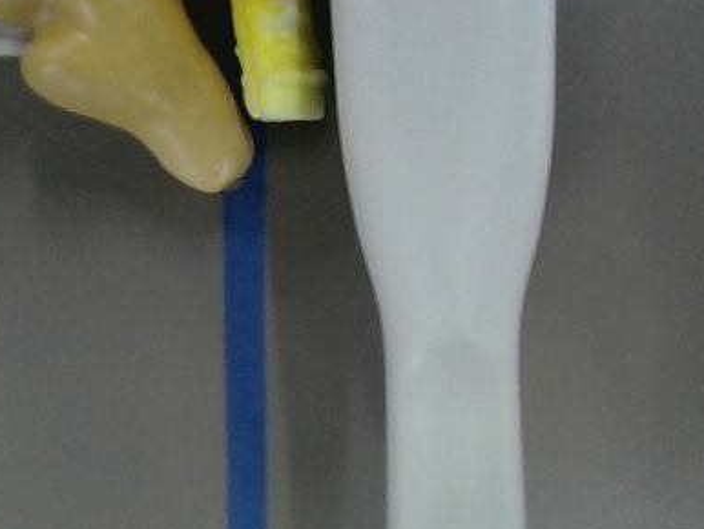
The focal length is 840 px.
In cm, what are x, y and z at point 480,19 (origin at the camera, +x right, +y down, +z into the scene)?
(2.0, -3.8, 12.9)

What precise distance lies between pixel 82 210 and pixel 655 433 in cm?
15.1

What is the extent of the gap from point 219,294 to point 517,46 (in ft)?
0.344

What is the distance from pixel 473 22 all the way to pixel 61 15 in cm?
8.3

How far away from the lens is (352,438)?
211mm

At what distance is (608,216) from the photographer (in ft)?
0.661

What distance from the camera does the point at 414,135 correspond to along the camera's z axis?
0.428 feet

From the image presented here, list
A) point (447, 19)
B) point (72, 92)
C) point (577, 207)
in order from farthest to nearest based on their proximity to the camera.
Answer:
point (577, 207) → point (72, 92) → point (447, 19)

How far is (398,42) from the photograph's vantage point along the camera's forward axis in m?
0.130

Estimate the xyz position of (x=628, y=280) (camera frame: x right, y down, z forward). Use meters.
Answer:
(0.067, 0.004, 0.203)

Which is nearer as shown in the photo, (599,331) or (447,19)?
(447,19)

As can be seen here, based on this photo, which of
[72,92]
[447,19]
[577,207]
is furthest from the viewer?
[577,207]

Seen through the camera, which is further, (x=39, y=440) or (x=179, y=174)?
(x=39, y=440)

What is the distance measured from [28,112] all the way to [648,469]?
17.4 cm

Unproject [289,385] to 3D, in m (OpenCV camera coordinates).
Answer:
(-0.016, 0.030, 0.209)

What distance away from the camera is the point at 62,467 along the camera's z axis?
214 millimetres

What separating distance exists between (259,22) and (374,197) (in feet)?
0.188

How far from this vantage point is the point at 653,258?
20.2 cm

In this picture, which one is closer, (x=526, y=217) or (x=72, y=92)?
(x=526, y=217)

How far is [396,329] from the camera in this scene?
0.134 m

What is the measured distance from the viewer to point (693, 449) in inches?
8.19

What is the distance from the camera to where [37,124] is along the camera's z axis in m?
0.202

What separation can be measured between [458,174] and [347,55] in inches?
1.02
